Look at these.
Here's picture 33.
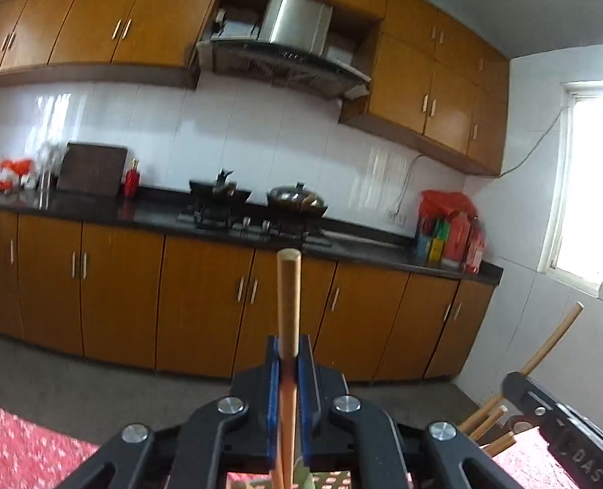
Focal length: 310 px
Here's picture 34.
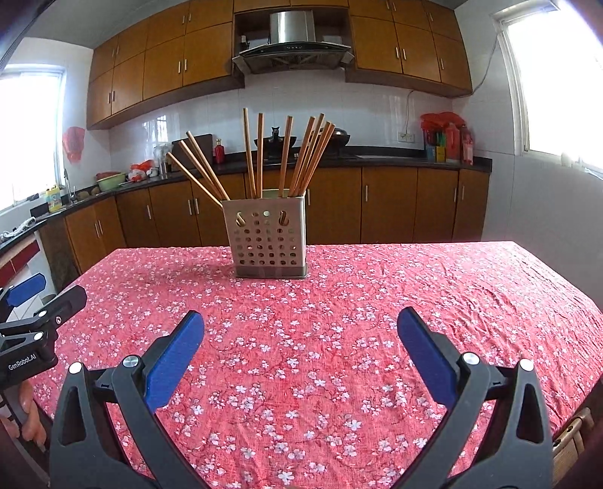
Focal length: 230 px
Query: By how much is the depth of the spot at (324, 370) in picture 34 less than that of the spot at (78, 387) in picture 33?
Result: 2.6 feet
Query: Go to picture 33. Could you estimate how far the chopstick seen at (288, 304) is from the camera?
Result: around 0.3 feet
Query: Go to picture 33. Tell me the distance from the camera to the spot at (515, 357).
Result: around 4.7 feet
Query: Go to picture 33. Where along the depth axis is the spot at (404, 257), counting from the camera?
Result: around 5.6 feet
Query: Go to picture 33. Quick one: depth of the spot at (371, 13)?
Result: around 4.4 feet
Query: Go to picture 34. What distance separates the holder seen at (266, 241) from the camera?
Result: around 1.2 feet
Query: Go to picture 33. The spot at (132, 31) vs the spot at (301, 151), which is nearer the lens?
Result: the spot at (132, 31)
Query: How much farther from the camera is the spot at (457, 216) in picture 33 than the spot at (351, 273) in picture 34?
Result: 4.6 feet
